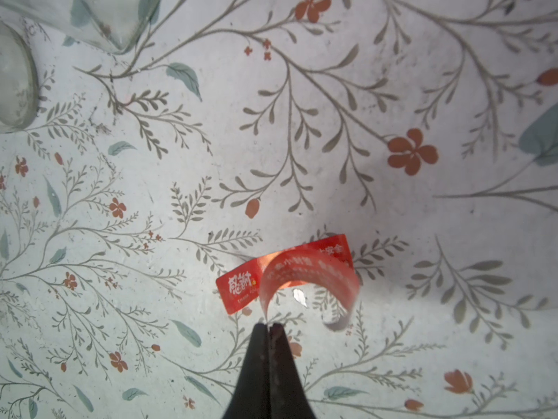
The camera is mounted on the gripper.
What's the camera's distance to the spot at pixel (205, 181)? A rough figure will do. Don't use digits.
fourteen centimetres

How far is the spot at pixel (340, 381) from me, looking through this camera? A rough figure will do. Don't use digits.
fourteen centimetres

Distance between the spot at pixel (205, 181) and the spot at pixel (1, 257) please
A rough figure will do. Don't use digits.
twenty-four centimetres

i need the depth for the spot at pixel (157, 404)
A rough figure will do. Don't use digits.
nineteen centimetres

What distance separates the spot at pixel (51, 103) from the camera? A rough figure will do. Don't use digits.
sixteen centimetres

